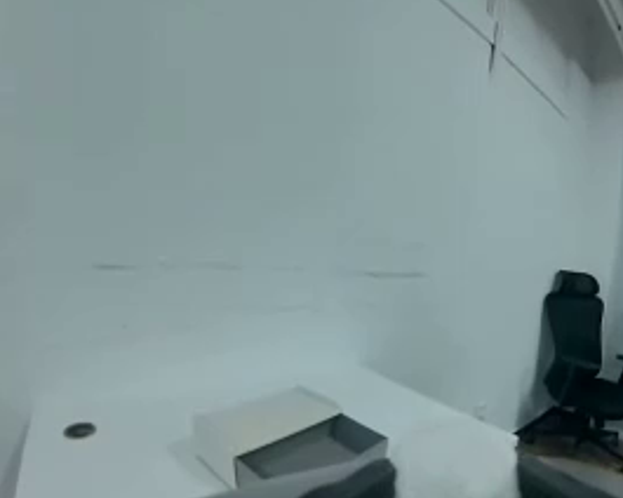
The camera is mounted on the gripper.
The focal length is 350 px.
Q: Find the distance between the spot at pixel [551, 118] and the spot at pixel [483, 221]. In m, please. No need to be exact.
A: 0.9
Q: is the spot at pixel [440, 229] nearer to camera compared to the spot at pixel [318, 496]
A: No
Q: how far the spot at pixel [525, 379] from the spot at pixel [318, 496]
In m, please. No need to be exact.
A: 2.3
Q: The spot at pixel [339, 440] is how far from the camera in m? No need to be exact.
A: 0.6
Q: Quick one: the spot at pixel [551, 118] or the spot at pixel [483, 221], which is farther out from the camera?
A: spot at pixel [551, 118]
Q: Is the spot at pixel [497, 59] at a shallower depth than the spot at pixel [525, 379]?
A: Yes
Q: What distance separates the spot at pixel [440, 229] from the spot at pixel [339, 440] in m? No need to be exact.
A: 0.9
